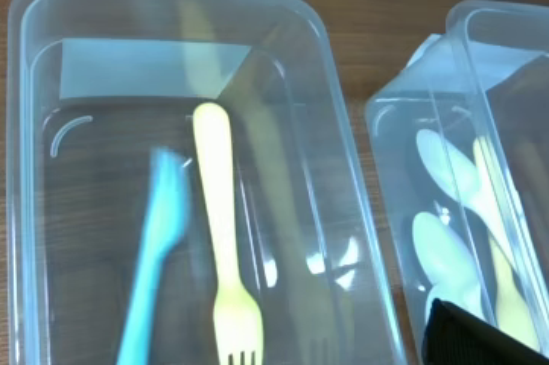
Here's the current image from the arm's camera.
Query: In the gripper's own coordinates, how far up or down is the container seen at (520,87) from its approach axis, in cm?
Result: For the arm to point straight at the container seen at (520,87), its up/down shift in the tool frame is 3.8 centimeters down.
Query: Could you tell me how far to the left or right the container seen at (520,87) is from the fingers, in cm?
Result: Roughly 21.6 centimeters to the right for the container seen at (520,87).
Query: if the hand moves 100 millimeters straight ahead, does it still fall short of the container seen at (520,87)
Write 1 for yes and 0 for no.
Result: 1
